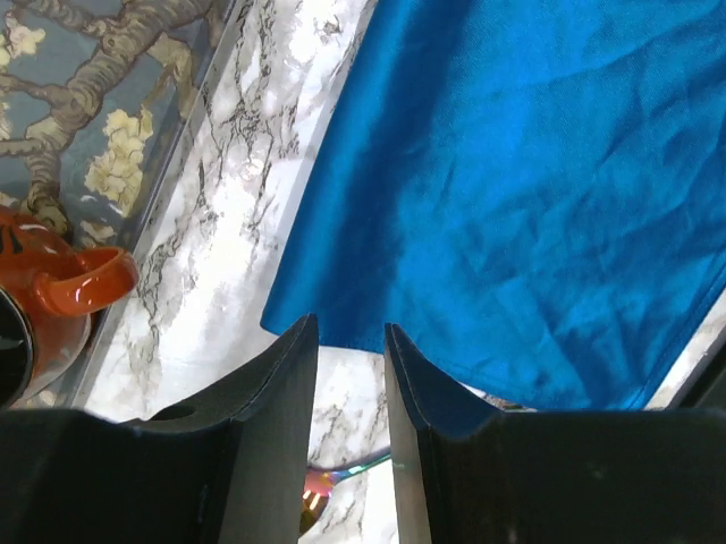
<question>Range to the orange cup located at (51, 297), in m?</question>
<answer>0.149 metres</answer>
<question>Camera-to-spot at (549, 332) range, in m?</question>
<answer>0.244 metres</answer>
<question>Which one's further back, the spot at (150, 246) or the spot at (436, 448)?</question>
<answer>the spot at (150, 246)</answer>
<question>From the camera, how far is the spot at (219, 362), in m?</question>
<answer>0.229 metres</answer>
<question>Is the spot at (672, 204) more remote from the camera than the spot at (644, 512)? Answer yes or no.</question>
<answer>yes</answer>
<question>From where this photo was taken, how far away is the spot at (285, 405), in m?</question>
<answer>0.093 metres</answer>
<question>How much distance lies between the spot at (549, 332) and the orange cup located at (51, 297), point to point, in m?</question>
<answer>0.230 metres</answer>
